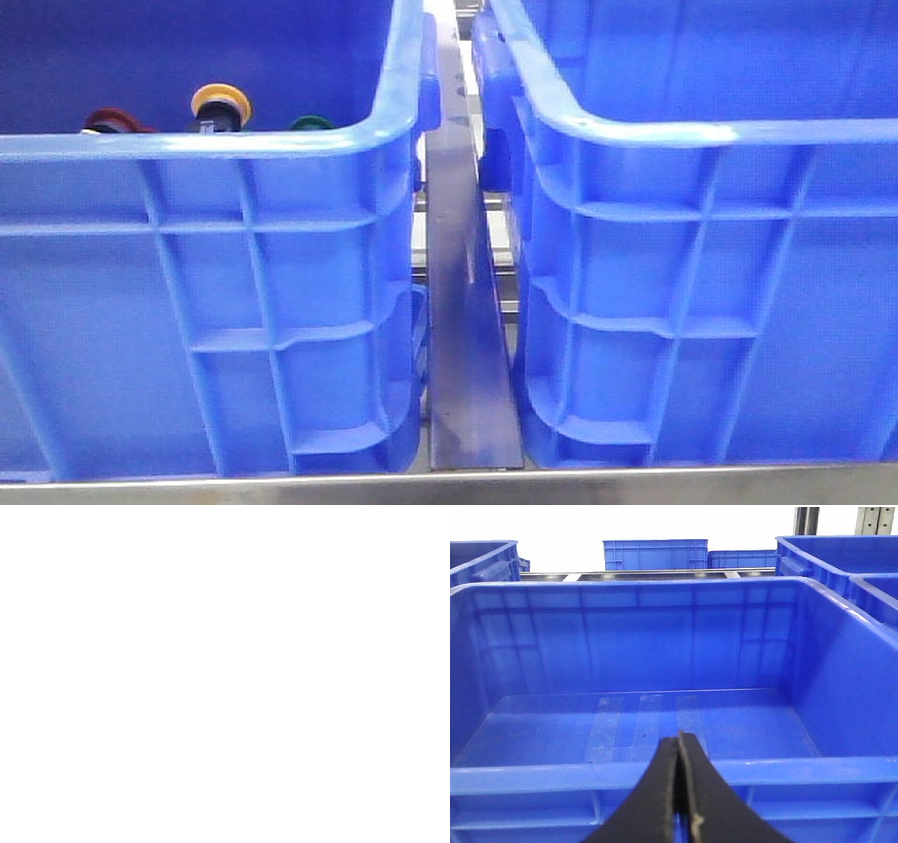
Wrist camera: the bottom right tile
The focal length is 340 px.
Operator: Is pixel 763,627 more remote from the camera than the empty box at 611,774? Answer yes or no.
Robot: Yes
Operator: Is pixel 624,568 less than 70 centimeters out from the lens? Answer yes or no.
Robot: No
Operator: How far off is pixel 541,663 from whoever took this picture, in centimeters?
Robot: About 43 centimeters
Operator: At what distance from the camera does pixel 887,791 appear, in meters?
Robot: About 0.17 meters
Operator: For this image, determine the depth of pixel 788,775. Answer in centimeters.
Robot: About 16 centimeters
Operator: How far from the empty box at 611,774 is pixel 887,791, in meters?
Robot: About 0.14 meters
